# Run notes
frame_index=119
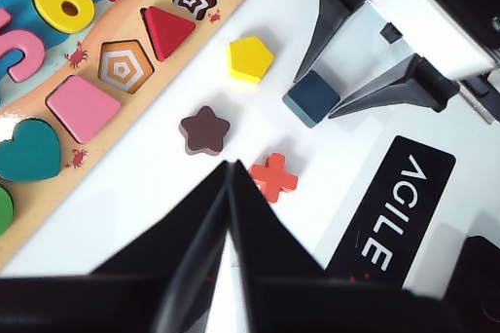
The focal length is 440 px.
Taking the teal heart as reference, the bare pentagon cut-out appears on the right side in the photo.
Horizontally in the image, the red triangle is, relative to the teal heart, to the right.
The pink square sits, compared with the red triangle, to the left in the photo.
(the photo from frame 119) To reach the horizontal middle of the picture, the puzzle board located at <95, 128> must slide right.
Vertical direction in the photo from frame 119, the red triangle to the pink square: down.
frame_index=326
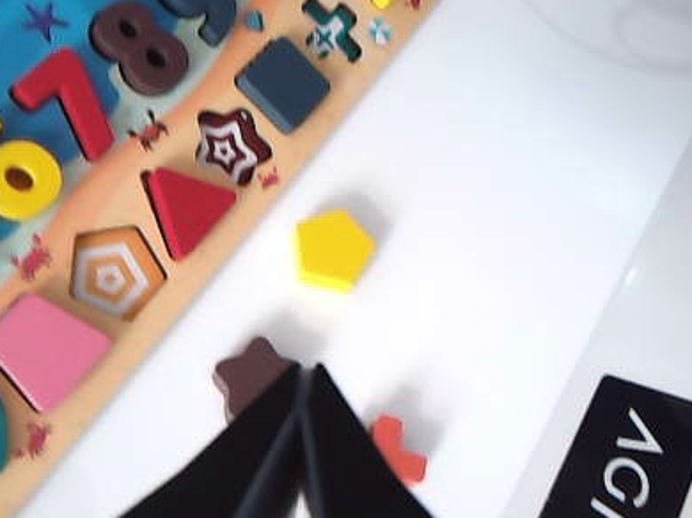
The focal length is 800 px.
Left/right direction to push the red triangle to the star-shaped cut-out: left.
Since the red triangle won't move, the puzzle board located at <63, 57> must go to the right in the image to meet it.
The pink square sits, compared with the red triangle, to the left in the photo.
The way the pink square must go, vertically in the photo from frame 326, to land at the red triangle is up.
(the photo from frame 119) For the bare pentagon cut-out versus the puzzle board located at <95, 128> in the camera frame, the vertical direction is up.
